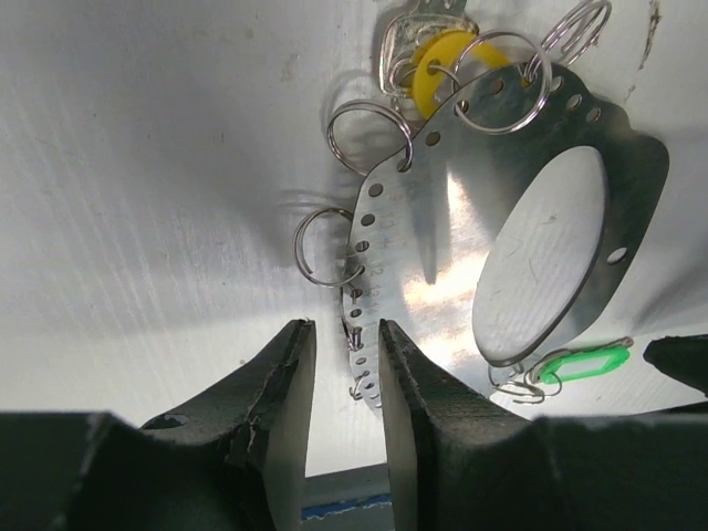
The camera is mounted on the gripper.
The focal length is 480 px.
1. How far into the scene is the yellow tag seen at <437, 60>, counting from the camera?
The yellow tag seen at <437, 60> has a depth from the camera of 113 mm.
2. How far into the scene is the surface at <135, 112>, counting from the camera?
The surface at <135, 112> has a depth from the camera of 109 mm.
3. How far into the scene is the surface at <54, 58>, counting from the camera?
The surface at <54, 58> has a depth from the camera of 98 mm.
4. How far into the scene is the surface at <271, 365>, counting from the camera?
The surface at <271, 365> has a depth from the camera of 101 mm.
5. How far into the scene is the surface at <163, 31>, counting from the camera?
The surface at <163, 31> has a depth from the camera of 99 mm.
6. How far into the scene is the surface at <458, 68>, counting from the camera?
The surface at <458, 68> has a depth from the camera of 116 mm.
